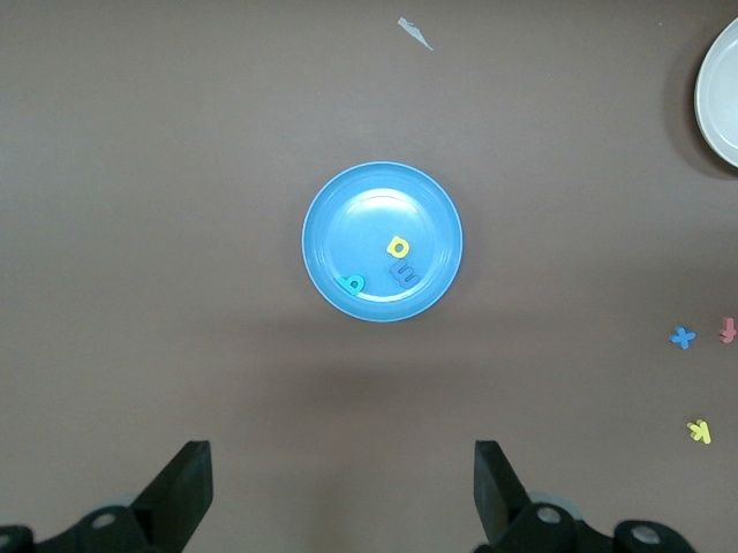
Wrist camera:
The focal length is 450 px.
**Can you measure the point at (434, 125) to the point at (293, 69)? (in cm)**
18.6 centimetres

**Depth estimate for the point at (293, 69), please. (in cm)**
54.6 centimetres

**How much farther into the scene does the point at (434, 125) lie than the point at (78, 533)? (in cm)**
45.4 centimetres

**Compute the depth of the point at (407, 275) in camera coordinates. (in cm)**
56.9 centimetres

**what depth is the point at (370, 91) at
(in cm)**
54.9 centimetres

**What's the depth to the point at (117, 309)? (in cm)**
59.0 centimetres

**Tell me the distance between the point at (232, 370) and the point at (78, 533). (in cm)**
51.8 centimetres

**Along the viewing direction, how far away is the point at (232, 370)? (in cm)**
59.8 centimetres

